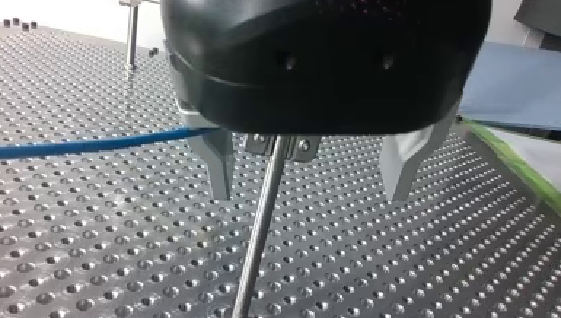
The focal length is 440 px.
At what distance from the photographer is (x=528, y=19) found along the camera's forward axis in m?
1.35

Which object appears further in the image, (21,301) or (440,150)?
(440,150)

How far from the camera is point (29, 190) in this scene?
1.029 feet

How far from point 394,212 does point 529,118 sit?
0.63 m

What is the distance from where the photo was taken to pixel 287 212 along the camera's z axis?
1.193ft

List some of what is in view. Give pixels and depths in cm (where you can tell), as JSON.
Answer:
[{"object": "blue cable", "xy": [72, 148]}, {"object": "thin post", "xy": [258, 235], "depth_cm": 20.9}]

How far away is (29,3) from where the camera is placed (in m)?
1.22

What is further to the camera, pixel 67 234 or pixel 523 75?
pixel 523 75

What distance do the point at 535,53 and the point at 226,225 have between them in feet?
3.93

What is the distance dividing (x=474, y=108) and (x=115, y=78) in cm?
68.1

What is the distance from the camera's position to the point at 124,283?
0.25 meters

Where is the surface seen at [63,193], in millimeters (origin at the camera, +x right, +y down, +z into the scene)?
(-156, 25, 318)

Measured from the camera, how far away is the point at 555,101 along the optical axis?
37.98 inches

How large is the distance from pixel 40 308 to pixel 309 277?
15.6cm

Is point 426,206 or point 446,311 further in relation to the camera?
point 426,206

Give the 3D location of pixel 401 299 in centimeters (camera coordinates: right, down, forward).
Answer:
(7.9, 9.2, 29.0)

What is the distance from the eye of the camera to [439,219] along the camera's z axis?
0.41m

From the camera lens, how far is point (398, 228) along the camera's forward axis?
0.38m
